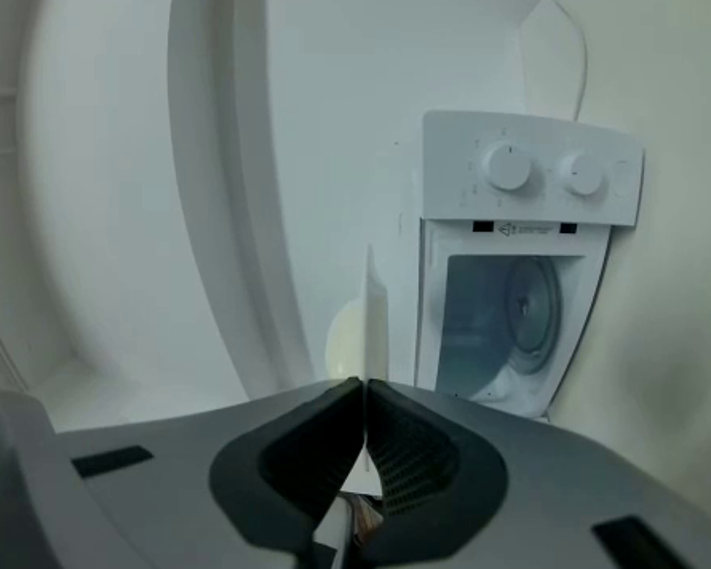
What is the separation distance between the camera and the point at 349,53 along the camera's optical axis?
0.911 ft

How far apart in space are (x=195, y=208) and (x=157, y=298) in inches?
9.61

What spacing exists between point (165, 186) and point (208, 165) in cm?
13.0

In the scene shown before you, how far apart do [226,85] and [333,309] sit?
464 mm

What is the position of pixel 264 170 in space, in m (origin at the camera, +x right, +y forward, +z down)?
(-0.161, 0.379, -0.194)

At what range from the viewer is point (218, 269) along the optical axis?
18.61 inches

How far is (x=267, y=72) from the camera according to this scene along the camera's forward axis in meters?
0.30

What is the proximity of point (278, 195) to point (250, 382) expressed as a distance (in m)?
0.48

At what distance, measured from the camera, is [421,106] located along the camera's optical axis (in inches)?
11.96

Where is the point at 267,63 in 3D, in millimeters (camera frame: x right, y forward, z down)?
(-156, 297, -361)

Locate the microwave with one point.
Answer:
(529, 264)

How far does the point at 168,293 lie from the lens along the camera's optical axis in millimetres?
524

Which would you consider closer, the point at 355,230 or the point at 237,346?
the point at 355,230

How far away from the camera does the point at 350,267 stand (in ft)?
1.41

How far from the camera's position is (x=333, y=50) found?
0.912 feet

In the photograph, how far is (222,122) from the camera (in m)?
0.35
